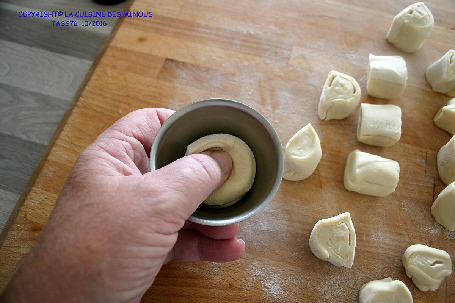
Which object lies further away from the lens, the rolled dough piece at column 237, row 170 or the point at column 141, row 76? Farther: the point at column 141, row 76
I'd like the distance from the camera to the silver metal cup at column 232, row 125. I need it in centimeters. Somewhere near 25.4 cm.
